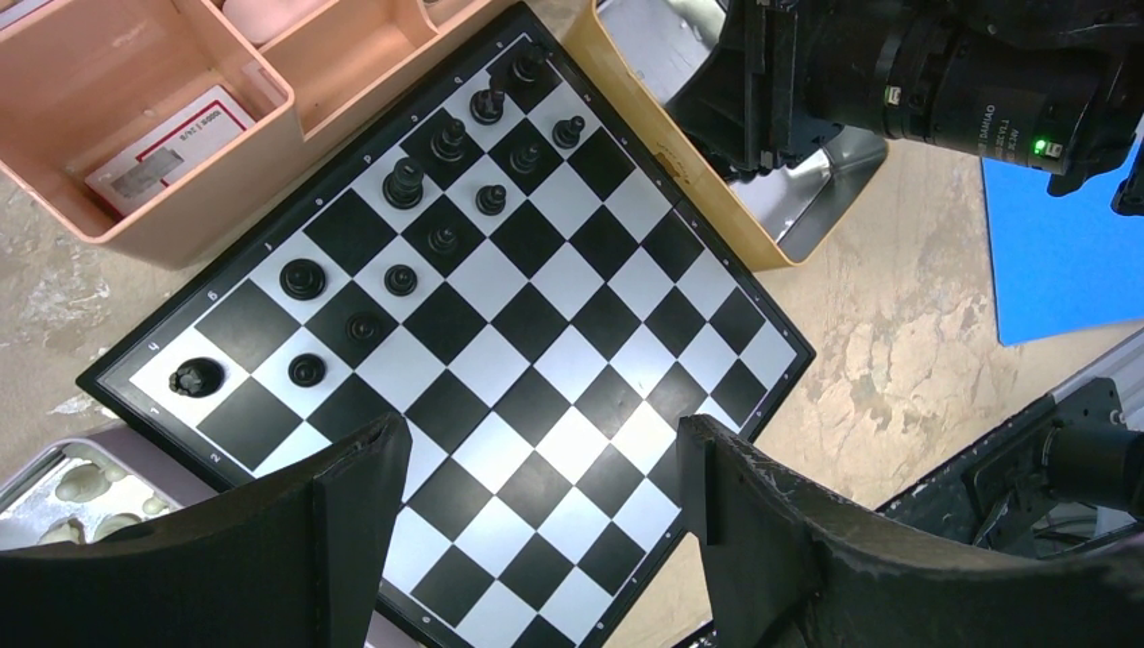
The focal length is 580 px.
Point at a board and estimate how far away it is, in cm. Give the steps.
Location: (590, 327)
Endpoints: (298, 190), (641, 587)
Apparent size = sqrt((641 - 298)^2 + (587 - 190)^2) = 525 px
Physical size ≈ 28.0 cm
Depth = focal length * physical size / apparent size = 580 * 28.0 / 525 = 30.9 cm
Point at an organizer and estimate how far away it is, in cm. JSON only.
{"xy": [108, 61], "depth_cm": 21.6}
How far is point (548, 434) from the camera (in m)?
0.315
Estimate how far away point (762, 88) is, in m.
0.273
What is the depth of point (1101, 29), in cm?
17.4
